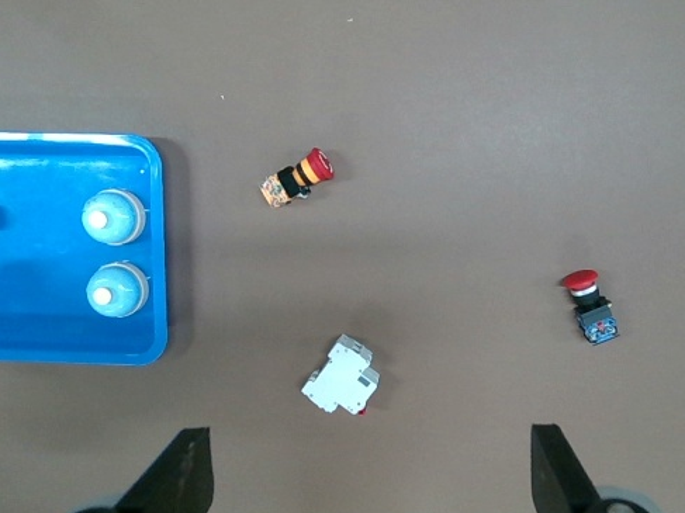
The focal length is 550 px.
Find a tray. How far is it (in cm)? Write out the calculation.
Location: (24, 270)
Opposite edges: (60, 134), (60, 361)
Apparent size = 361 - 134 = 227 px
True size ~ 26.1 cm
Depth = focal length * true size / apparent size = 550 * 26.1 / 227 = 63.2 cm
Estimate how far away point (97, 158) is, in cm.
62.6
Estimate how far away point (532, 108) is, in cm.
60.0
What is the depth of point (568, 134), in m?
0.601
